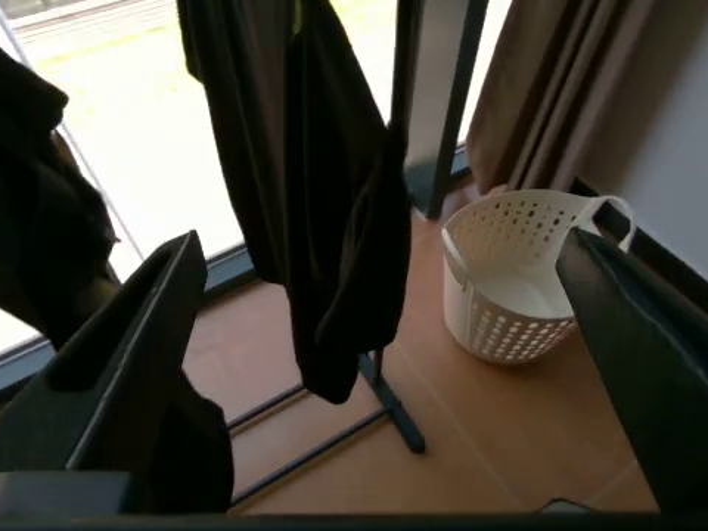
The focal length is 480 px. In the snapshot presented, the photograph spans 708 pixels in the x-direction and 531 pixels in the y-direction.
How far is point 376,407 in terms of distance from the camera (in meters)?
1.21

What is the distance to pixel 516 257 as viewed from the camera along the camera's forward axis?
1.38 meters

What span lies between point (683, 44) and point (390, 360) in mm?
1065

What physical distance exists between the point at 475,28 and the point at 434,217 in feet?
2.13

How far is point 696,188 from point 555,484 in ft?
2.85

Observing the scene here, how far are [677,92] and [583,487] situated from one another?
1.01m

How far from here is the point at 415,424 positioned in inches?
46.69

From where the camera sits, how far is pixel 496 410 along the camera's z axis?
1207mm

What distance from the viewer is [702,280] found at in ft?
4.47

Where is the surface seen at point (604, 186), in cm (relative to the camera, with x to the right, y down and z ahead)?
(79.9, -25.3, 152.3)

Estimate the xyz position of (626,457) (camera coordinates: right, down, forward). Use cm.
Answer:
(65.4, 46.3, 113.8)

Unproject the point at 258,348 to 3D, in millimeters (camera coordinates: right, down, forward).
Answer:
(-263, 229, 1311)

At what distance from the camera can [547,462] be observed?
1.13 m

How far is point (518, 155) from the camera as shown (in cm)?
143.0

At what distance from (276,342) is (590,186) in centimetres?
111.8

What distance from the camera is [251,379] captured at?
125.6 cm

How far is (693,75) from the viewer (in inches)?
45.55

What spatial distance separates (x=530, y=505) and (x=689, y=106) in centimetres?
105.3
